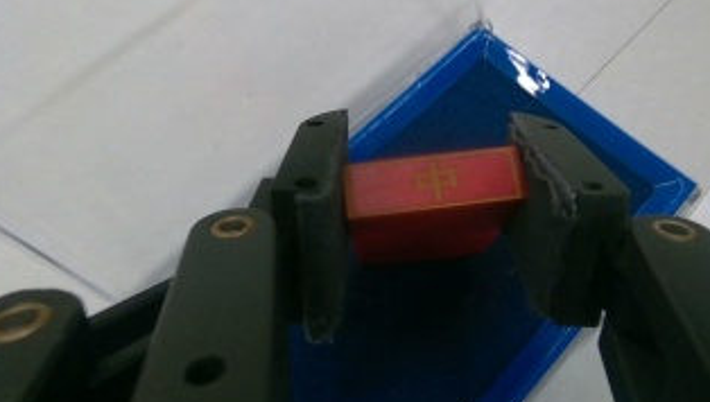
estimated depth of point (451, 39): 17.7 cm
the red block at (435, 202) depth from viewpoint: 9.7 cm
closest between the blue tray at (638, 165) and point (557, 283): point (557, 283)
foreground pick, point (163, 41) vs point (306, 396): point (306, 396)
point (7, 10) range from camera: 19.5 cm
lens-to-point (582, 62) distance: 16.9 cm
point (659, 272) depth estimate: 6.4 cm
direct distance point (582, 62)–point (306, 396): 14.3 cm
